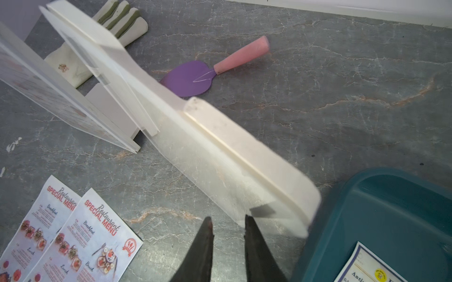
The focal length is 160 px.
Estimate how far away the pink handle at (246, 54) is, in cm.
26.5
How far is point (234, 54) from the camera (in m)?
0.280
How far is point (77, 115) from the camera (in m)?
0.220
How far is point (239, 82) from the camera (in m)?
0.295
